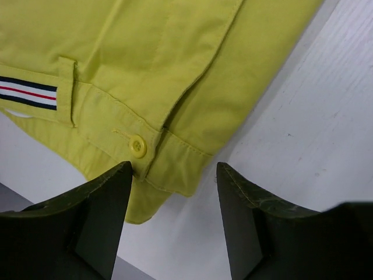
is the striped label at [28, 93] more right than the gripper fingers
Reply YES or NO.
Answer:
NO
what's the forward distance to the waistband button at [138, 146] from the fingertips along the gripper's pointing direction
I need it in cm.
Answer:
1.0
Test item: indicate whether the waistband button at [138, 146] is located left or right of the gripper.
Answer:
left
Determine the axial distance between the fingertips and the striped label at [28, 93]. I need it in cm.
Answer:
5.9
